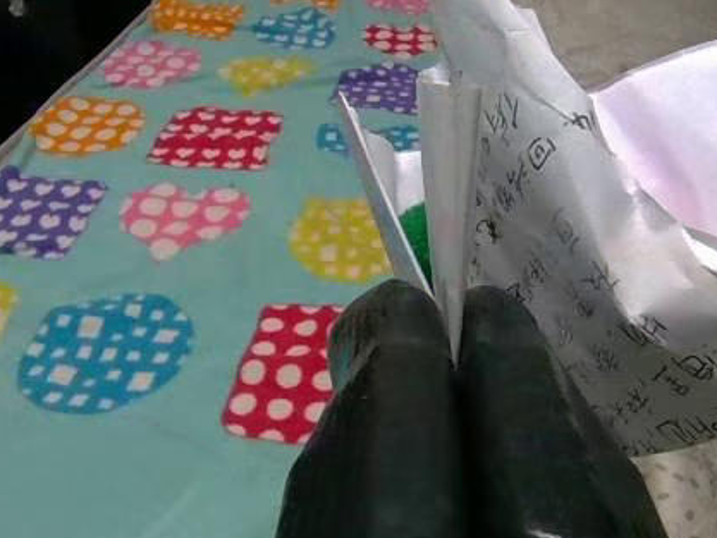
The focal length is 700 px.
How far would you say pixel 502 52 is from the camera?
0.100m

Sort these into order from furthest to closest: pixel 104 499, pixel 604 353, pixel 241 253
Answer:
pixel 241 253
pixel 104 499
pixel 604 353

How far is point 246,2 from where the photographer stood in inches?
43.49

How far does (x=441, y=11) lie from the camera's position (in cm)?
9.9

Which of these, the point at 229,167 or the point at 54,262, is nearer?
the point at 54,262

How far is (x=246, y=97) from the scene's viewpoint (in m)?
0.879

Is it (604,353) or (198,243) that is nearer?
(604,353)

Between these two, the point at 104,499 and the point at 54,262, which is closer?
the point at 104,499

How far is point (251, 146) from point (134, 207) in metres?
0.155

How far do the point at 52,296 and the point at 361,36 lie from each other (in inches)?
24.48

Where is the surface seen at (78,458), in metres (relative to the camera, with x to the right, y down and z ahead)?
(-0.189, 0.128, 0.477)

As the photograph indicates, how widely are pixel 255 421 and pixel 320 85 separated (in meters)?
0.536

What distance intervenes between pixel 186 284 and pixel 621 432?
0.534m

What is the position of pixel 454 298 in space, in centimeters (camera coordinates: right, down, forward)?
(1.2, 0.4, 8.6)

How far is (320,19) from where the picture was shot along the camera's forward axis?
106.7 centimetres

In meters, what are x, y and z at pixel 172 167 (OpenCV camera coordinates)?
(-0.197, -0.107, 0.754)

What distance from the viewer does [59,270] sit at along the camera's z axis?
2.049 ft

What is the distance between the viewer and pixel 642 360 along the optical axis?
103 millimetres

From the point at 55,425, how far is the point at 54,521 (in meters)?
0.079

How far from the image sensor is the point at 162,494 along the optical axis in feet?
1.484

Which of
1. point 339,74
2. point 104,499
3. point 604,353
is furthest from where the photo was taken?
point 339,74

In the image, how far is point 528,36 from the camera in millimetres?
101

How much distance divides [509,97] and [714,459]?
1.539 feet
